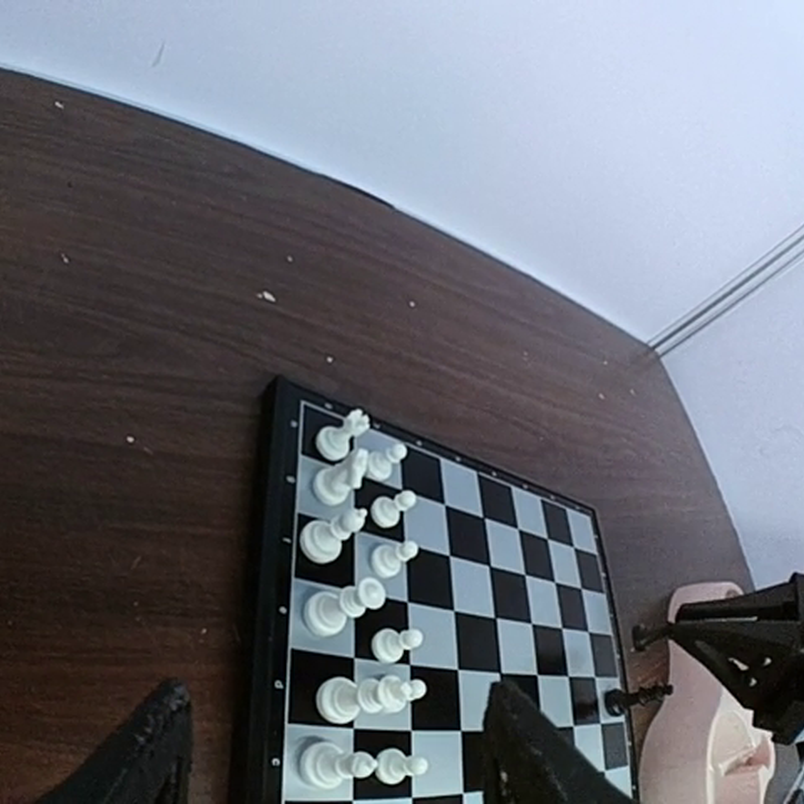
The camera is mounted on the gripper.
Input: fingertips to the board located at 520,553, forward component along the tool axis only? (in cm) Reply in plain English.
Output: The board located at 520,553 is 20.5 cm ahead.
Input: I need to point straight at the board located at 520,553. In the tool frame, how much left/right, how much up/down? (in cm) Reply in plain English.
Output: It's 11.3 cm to the right and 12.6 cm down.
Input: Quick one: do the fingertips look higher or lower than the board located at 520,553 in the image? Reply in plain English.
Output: The fingertips are lower in the image.
